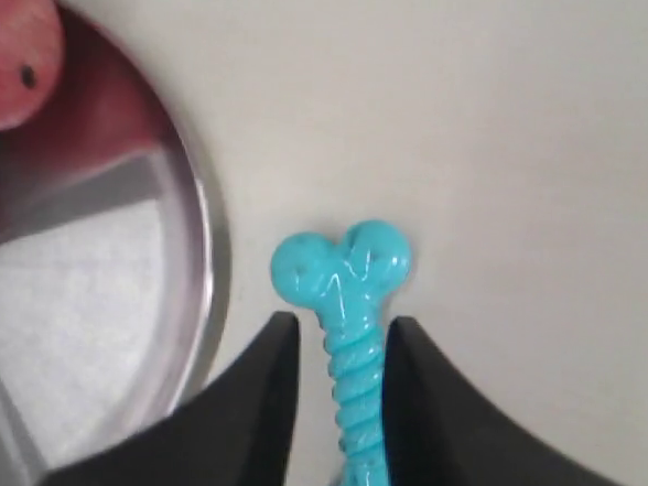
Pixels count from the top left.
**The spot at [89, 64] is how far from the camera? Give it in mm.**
242mm

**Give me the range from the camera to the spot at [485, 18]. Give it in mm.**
243mm

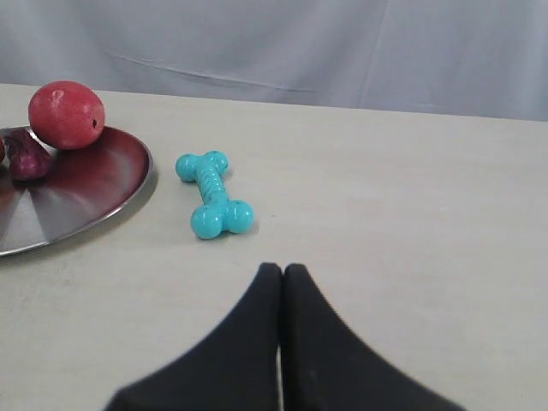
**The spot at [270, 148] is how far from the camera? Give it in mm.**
565mm

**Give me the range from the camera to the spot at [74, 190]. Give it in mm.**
460mm

